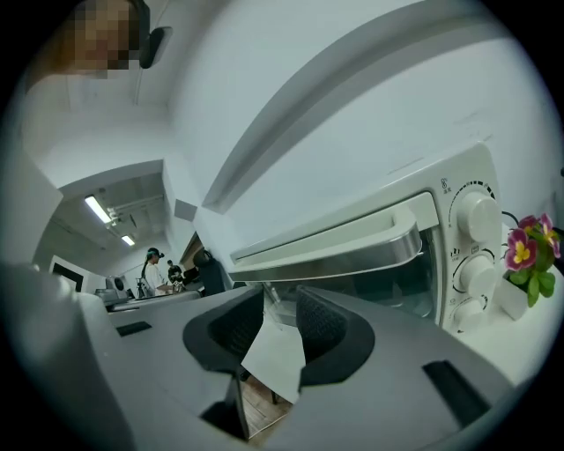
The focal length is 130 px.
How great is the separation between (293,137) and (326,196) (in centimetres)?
32.8

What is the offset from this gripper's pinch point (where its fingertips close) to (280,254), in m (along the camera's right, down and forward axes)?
(0.006, -0.007, 0.086)

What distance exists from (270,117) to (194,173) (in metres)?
0.84

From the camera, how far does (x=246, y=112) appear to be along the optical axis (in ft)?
1.62

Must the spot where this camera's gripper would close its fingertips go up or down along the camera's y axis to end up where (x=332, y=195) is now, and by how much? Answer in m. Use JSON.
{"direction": "up", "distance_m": 0.176}

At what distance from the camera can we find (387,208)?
10.1cm

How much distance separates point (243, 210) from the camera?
3.188 ft

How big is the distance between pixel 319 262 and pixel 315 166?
556 mm

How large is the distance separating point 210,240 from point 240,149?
818mm

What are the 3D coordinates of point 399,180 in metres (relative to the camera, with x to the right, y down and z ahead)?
(0.100, -0.036, 0.087)

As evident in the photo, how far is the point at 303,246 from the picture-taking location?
0.536ft

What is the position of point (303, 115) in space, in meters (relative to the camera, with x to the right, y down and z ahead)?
(0.102, -0.489, 0.506)

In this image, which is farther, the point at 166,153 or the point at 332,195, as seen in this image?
the point at 166,153

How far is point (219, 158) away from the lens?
2.332 ft

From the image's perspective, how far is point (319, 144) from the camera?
0.52 m

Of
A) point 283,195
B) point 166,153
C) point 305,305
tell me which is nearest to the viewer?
point 305,305

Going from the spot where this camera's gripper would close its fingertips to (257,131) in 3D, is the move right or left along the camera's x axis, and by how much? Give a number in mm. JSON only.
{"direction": "left", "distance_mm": 110}

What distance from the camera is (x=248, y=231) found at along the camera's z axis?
1017 millimetres

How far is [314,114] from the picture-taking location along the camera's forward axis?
47.8 cm

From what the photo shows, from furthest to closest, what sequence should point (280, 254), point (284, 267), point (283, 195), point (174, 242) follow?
point (174, 242)
point (283, 195)
point (280, 254)
point (284, 267)

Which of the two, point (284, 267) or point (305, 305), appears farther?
point (284, 267)

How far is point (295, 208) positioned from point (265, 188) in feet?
0.74

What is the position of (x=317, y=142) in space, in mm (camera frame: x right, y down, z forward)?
(159, -353, 519)

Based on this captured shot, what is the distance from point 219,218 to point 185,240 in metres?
1.53

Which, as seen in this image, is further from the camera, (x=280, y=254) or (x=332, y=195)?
(x=332, y=195)

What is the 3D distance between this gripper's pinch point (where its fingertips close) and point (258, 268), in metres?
0.06

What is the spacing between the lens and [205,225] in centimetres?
106.2
